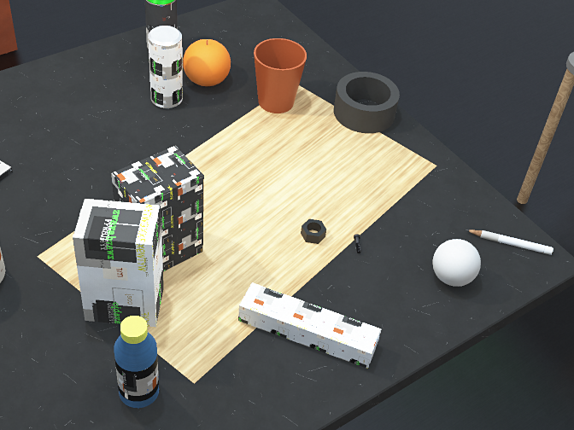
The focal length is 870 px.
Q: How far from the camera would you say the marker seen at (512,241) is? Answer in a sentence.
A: The z-distance from the camera to the marker seen at (512,241) is 130 centimetres.
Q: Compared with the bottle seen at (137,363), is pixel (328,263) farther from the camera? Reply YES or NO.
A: YES
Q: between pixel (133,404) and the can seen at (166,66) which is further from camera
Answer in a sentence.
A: As for pixel (133,404) and the can seen at (166,66), the farther away is the can seen at (166,66).
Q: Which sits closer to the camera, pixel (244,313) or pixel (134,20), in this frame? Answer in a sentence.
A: Of pixel (244,313) and pixel (134,20), nearest the camera position is pixel (244,313).
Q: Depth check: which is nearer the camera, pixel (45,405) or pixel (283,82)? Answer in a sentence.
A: Weighing pixel (45,405) against pixel (283,82) for camera distance, the nearer is pixel (45,405).
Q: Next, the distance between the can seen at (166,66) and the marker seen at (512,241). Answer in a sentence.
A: The distance separating the can seen at (166,66) and the marker seen at (512,241) is roughly 60 centimetres.
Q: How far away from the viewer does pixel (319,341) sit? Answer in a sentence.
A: The distance between the lens and pixel (319,341) is 113 centimetres.
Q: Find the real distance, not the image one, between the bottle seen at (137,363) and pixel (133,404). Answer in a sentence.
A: Between the bottle seen at (137,363) and pixel (133,404), the distance is 9 centimetres.
